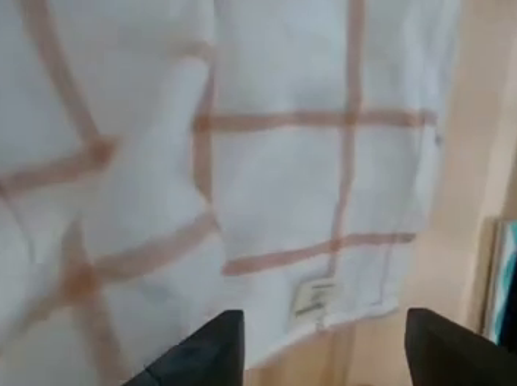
Q1. Straight-line distance, gripper fingertips to the small label at (312, 299)? Tell me briefly.
A1. Around 12.5 centimetres to the small label at (312, 299).

